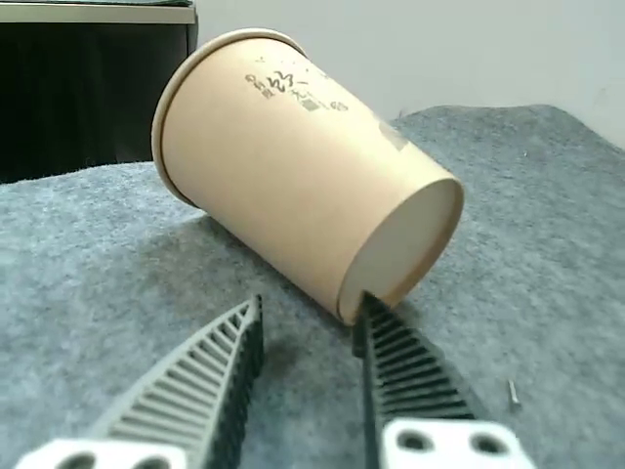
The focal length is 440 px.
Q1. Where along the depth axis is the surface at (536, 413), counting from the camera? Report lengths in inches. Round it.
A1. Close to 5in.

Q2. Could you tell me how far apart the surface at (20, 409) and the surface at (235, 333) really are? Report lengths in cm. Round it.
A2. 5cm or so.

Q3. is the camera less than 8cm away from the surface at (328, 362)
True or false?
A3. false

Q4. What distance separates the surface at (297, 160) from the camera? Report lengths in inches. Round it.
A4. Somewhere near 5in.

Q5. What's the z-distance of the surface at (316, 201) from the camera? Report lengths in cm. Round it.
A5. Close to 12cm.

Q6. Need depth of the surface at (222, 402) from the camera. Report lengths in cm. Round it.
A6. I'd say 9cm.

